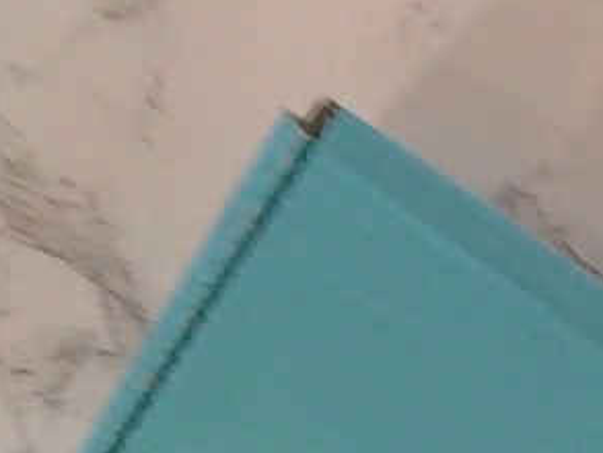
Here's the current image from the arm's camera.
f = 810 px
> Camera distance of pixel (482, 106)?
14.2 cm.
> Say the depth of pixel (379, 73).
15.0 cm.
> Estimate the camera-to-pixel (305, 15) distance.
15.6 cm.
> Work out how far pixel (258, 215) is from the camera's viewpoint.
12.5 cm.
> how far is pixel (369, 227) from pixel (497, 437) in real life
3.5 cm.
